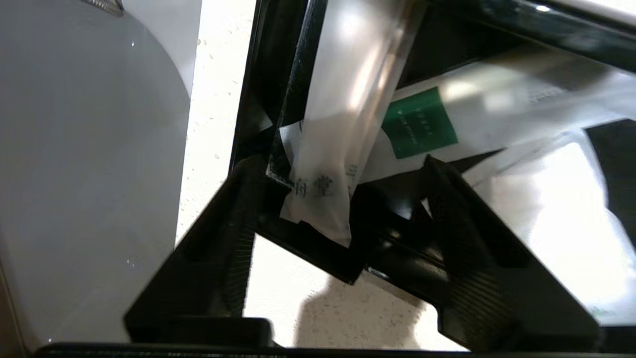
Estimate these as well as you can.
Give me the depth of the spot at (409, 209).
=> ~0.165 metres.
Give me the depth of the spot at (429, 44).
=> ~0.128 metres.
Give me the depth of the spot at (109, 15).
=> ~0.504 metres.
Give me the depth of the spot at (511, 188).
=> ~0.134 metres.
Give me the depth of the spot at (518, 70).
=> ~0.119 metres.
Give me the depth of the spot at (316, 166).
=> ~0.152 metres.
